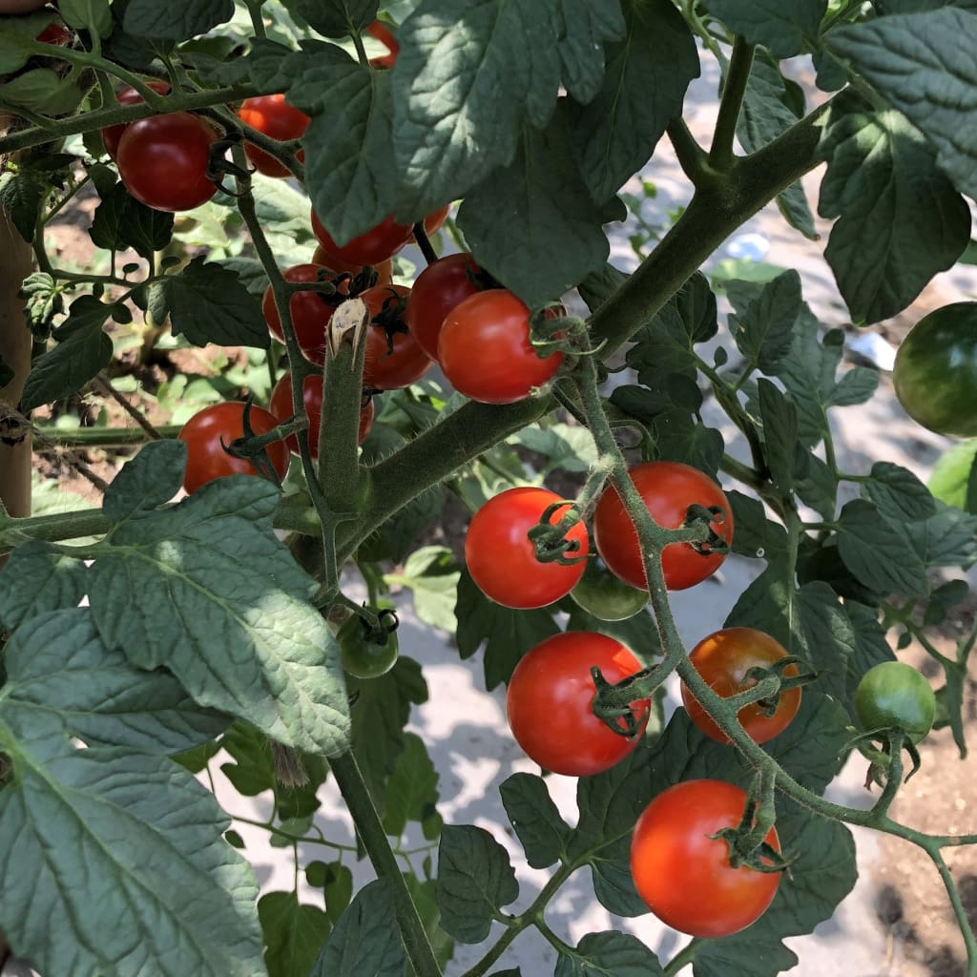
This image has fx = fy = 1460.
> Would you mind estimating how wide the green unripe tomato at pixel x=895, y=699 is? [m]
0.017 m
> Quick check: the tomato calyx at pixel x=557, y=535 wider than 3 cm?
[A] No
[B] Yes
A
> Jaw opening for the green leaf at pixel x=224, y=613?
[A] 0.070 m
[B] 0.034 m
B
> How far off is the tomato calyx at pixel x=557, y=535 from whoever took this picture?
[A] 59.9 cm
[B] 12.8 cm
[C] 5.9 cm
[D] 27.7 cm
D
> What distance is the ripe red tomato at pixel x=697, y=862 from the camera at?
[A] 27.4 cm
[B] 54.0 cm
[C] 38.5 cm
A
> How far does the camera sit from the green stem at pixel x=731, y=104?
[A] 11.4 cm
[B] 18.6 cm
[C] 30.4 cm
C
